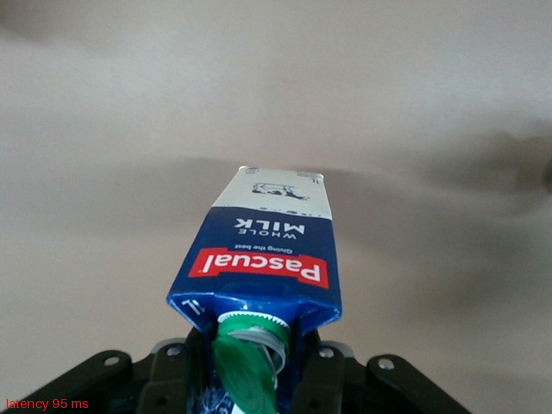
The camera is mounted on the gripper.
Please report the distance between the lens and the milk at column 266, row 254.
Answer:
Depth: 14.2cm.
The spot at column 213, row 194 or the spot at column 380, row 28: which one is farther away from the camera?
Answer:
The spot at column 213, row 194.
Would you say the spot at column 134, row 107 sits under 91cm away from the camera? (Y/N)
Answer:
Y.
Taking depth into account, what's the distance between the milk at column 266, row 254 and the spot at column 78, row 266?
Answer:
About 45.9cm, straight-line.
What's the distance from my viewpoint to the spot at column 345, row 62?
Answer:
Approximately 39.7cm.
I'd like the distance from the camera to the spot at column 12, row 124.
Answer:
43.5cm.
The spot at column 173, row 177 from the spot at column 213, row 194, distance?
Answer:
Straight line: 5.7cm.
